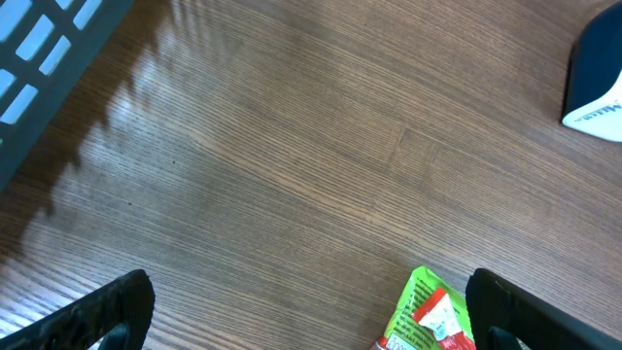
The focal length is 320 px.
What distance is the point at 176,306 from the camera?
237 mm

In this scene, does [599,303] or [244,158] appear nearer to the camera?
[244,158]

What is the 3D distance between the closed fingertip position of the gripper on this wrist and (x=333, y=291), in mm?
177

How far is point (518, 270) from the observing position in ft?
0.97

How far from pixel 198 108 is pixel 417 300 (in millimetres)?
237

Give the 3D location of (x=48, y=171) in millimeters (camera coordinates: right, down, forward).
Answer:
(-196, -3, 231)

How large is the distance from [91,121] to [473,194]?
1.090ft

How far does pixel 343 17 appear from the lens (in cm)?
29.4

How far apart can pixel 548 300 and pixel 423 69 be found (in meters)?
0.25

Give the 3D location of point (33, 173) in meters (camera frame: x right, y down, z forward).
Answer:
(-0.205, -0.002, 0.229)

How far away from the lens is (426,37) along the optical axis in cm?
30.8

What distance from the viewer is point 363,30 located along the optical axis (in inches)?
11.66

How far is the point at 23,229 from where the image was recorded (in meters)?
0.22

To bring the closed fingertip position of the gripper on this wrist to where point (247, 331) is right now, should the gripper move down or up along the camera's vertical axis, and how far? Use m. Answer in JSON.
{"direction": "down", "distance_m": 0.087}

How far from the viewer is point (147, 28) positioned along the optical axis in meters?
0.26

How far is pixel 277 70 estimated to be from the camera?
0.902ft

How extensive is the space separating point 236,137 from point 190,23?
0.346 ft

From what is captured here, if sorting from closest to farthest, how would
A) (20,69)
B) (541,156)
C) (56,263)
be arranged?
(20,69), (56,263), (541,156)

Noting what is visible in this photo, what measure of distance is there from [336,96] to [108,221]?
0.686 ft

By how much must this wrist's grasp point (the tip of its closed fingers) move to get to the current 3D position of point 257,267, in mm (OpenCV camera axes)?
(-44, 39, 156)

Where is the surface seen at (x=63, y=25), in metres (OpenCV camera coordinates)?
(-0.150, -0.090, 0.187)

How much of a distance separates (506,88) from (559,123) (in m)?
0.07

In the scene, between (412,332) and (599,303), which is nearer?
(412,332)

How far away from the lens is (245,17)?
0.28 metres

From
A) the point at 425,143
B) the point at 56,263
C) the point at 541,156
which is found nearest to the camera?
the point at 56,263

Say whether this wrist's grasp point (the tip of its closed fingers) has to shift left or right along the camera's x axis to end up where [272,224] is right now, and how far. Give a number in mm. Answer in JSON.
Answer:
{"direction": "left", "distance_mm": 32}

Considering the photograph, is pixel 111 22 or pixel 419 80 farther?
pixel 419 80
